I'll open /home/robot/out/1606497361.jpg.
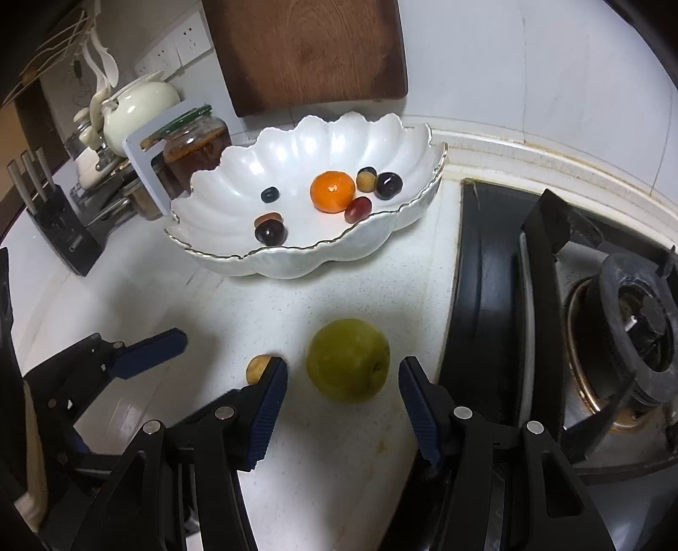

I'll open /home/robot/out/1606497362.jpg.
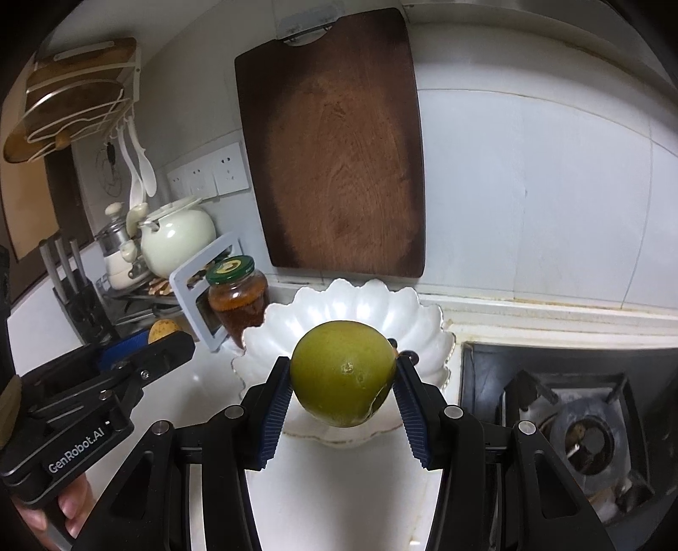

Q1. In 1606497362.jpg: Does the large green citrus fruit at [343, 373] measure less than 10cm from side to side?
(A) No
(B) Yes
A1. B

